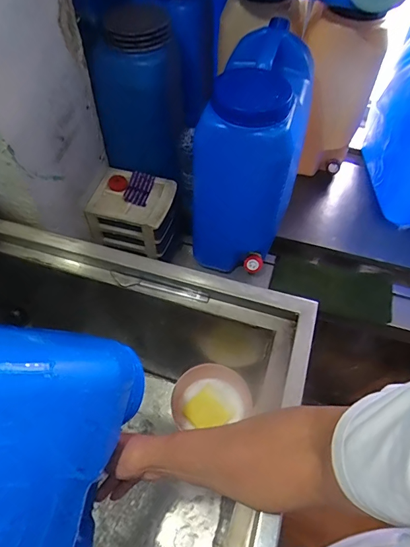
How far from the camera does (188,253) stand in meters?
1.00

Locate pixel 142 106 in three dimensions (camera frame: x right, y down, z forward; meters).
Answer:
(-0.125, -0.335, 0.805)

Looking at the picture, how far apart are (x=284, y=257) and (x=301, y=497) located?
0.64 metres

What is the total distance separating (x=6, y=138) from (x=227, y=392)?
0.62m

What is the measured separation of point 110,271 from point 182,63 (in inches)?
19.72

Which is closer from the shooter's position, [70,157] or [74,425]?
[74,425]

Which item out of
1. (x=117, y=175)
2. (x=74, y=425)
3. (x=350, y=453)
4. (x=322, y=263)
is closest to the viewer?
(x=350, y=453)

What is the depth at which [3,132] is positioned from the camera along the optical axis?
0.57 m

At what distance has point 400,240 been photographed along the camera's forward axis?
1.04 metres

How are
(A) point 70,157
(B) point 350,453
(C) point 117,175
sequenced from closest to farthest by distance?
(B) point 350,453, (A) point 70,157, (C) point 117,175

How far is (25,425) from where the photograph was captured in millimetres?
382

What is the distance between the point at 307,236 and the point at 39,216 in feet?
2.15

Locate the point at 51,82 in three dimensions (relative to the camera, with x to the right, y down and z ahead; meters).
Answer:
(-0.248, -0.308, 0.647)

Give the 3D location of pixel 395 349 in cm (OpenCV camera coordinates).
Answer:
(59.0, 23.6, 124.2)

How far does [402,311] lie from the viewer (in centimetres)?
91.8

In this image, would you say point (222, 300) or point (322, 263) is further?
point (322, 263)

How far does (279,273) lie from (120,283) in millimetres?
440

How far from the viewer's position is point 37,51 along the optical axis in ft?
1.97

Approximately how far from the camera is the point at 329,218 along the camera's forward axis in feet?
3.59

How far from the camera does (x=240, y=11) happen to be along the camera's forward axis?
872mm

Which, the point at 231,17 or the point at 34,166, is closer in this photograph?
the point at 34,166

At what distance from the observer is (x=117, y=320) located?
1.12 meters

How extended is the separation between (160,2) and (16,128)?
0.52 metres
